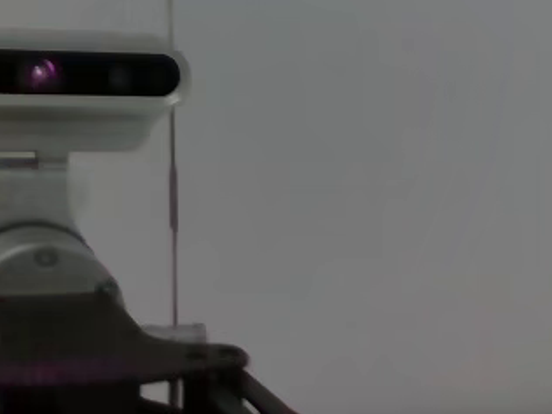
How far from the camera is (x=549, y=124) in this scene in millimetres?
789

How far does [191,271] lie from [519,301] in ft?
0.805

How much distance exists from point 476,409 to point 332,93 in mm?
257

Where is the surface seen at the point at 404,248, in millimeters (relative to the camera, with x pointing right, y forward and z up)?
(92, 777, -30)

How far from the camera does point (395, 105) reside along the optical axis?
0.762 meters

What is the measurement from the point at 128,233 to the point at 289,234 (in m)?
0.115

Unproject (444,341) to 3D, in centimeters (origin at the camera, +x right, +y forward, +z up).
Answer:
(12.2, 79.4, -9.7)

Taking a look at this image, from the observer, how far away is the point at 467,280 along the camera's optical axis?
0.791 metres

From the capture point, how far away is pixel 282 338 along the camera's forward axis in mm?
764

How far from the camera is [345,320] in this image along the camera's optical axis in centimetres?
77.4

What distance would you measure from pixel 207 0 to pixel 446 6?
174mm

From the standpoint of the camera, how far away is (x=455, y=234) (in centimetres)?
78.5

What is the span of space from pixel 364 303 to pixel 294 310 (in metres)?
0.052

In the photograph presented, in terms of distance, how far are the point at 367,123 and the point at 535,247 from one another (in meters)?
0.157

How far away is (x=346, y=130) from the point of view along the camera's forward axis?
75.5 centimetres

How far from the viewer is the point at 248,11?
725 millimetres

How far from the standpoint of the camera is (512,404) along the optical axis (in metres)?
0.810

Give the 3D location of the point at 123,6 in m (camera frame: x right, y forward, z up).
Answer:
(-0.103, 0.701, 0.135)
